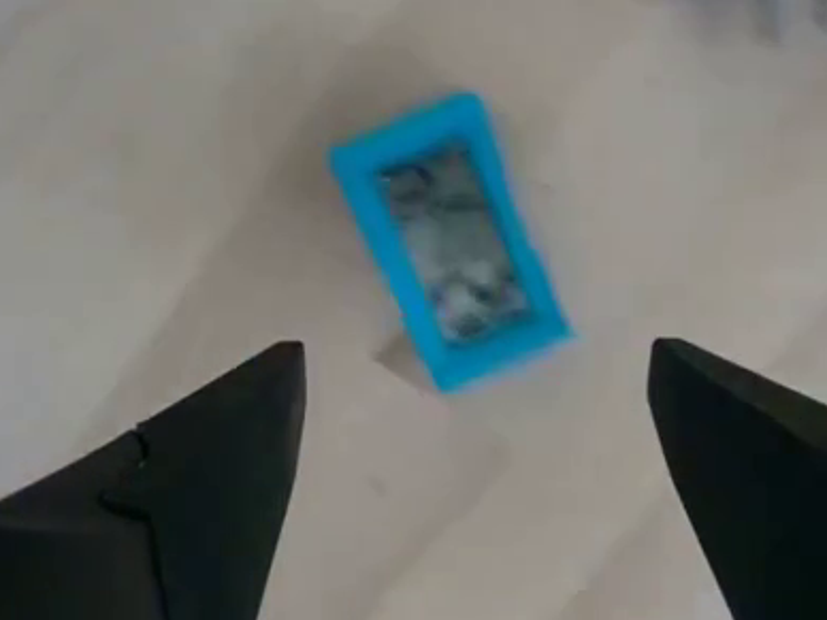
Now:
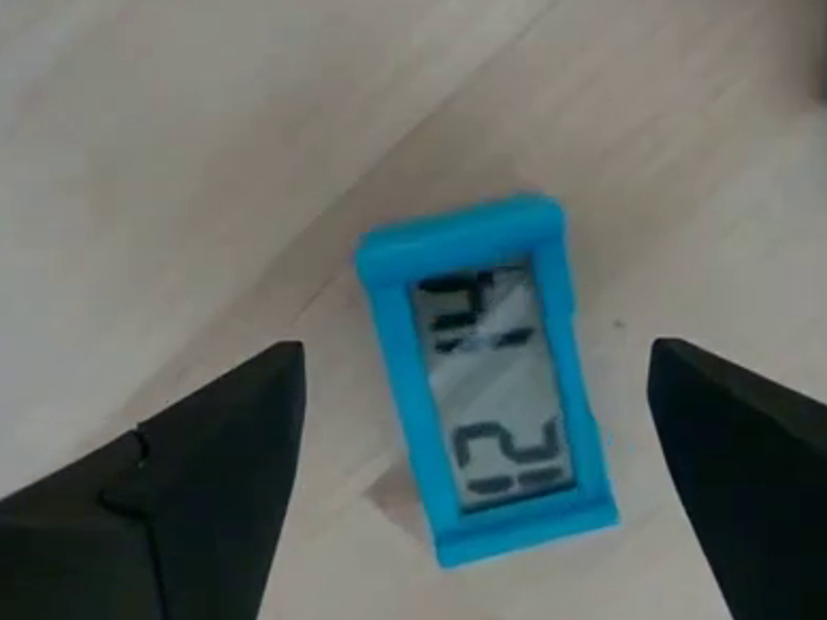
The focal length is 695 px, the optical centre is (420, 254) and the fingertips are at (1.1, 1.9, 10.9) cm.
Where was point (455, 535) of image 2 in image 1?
[445, 366]
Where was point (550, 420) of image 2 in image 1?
[501, 264]
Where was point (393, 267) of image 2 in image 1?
[359, 166]
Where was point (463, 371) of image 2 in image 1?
[426, 235]
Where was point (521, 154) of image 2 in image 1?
[439, 61]
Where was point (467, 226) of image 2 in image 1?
[411, 127]
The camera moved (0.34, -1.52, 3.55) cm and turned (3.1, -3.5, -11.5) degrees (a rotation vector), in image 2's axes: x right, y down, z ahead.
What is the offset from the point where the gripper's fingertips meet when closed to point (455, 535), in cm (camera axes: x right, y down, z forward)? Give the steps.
Same point in image 1: (445, 366)
Lens distortion: small
With the camera's turn undone = (445, 366) rotated by (-3.1, 3.5, 11.5) degrees = (461, 412)
Parallax in y = 412 - 535 = -123 px
Pixels from centre = 412 - 254 = 158 px
Depth = (focal length * move down - pixels from centre * move ahead) / parallax = (695 * (-1.52) - 158 * 3.55) / (-123) = (-1056.4 - 560.9) / (-123) = -1617.3 / (-123) = 13.1 cm
Right of the camera = (x - centre x) * depth / focal length = (455 - 420) * 13.1 / 695 = 0.7 cm
Down from the camera = (y - centre y) * depth / focal length = (535 - 254) * 13.1 / 695 = 5.3 cm
From the fingertips = (right, down, depth) - fingertips = (0.7, 5.3, 13.1) - (1.1, 1.9, 10.9) = (-0.4, 3.4, 2.2) cm
Would closing now pinch that exact spot? no
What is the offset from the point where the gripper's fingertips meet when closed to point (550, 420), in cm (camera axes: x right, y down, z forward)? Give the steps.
Same point in image 1: (501, 264)
Lens distortion: small
With the camera's turn undone = (501, 264) rotated by (-3.1, 3.5, 11.5) degrees = (537, 322)
Parallax in y = 322 - 420 = -98 px
Pixels from centre = 322 - 254 = 68 px
Depth = (focal length * move down - pixels from centre * move ahead) / parallax = (695 * (-1.52) - 68 * 3.55) / (-98) = (-1056.4 - 241.4) / (-98) = -1297.8 / (-98) = 13.2 cm
Right of the camera = (x - centre x) * depth / focal length = (550 - 420) * 13.2 / 695 = 2.5 cm
Down from the camera = (y - centre y) * depth / focal length = (420 - 254) * 13.2 / 695 = 3.2 cm
From the fingertips = (right, down, depth) - fingertips = (2.5, 3.2, 13.2) - (1.1, 1.9, 10.9) = (1.4, 1.3, 2.3) cm
Would closing now pinch that exact spot? no
